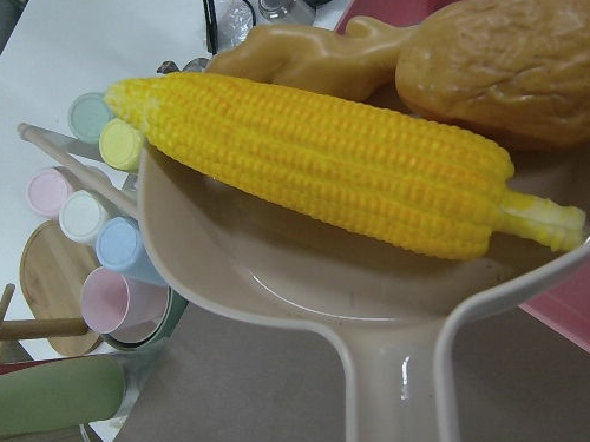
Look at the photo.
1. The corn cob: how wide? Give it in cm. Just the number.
4.0
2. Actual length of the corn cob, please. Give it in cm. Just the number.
17.4
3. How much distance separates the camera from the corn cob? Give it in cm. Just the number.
17.0
